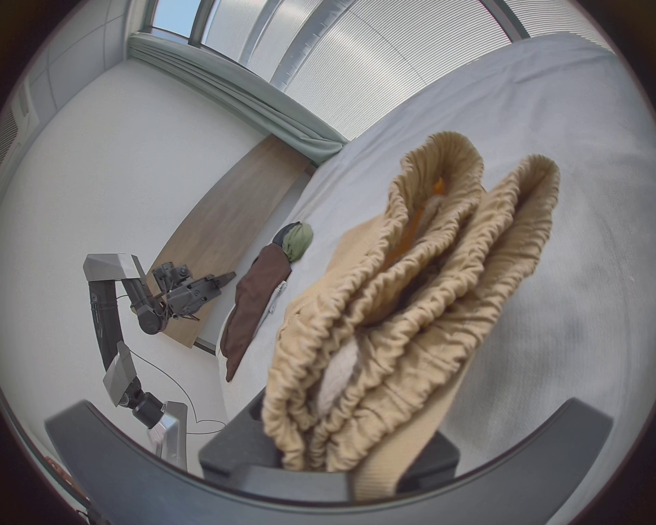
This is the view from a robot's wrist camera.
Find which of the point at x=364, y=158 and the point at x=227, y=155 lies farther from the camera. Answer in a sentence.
The point at x=227, y=155 is more distant.

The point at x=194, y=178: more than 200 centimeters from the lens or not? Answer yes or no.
No.

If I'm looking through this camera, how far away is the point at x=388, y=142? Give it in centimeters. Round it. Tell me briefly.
45 centimeters, roughly.

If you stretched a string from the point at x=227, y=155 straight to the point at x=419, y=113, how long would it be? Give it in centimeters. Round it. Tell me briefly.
roughly 116 centimeters

